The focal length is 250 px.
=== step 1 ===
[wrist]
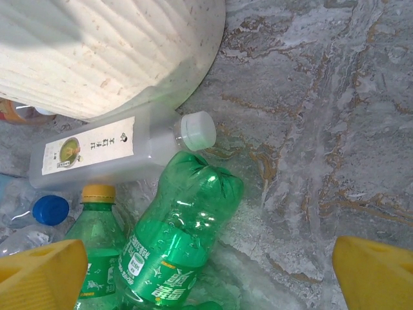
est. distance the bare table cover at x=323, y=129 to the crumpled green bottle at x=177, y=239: 0.133 m
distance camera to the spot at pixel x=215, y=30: 0.239 m
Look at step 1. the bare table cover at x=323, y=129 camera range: 0.190 m
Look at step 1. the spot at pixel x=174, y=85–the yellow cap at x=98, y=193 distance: 0.121 m
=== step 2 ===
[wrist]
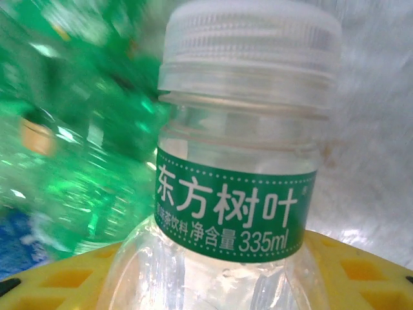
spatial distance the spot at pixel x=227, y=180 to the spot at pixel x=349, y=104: 0.085 m
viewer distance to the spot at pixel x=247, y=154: 0.066 m
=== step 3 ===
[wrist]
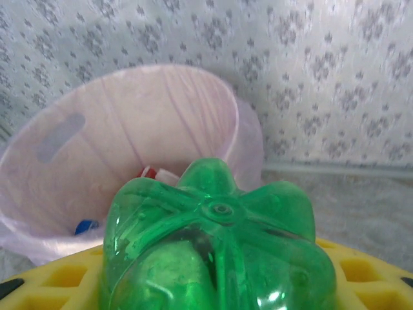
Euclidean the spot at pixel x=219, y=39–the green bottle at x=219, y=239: 0.410 m
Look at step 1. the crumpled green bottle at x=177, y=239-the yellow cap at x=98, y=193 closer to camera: The crumpled green bottle
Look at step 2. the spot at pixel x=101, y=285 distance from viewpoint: 0.064 m
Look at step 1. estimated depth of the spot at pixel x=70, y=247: 0.085 m
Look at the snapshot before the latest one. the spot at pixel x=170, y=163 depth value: 0.072 m
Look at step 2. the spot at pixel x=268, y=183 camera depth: 0.065 m
